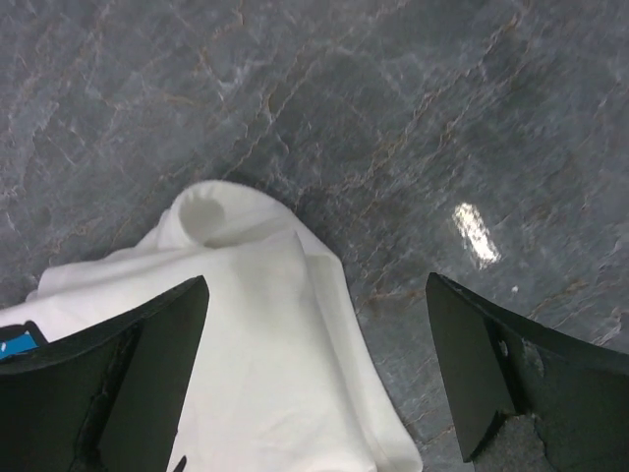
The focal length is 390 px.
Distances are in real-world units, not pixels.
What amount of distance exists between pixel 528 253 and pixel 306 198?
0.123m

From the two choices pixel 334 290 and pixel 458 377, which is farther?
pixel 334 290

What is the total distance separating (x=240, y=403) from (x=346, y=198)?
0.119m

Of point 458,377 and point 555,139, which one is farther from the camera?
point 555,139

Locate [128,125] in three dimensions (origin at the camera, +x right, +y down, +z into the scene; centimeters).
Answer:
(-11.7, -6.8, 23.3)

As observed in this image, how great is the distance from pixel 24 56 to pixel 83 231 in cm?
11.5

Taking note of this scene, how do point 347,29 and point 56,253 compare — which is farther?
point 56,253

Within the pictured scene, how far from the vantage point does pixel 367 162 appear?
0.211m

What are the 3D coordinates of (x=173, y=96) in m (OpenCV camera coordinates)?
(-0.087, -0.083, 0.226)

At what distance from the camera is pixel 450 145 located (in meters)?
0.203

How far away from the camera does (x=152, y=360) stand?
0.102 meters

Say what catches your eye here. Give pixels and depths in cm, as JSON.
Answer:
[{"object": "desk", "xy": [413, 118], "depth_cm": 20.5}, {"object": "white t-shirt", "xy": [265, 334], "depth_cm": 17.7}]

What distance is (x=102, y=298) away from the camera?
20.2cm

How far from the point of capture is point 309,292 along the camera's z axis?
190 millimetres

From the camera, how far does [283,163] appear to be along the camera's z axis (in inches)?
8.63

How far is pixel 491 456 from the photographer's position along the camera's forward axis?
0.310 ft

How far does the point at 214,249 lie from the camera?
0.182m

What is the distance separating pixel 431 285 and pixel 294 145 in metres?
0.115
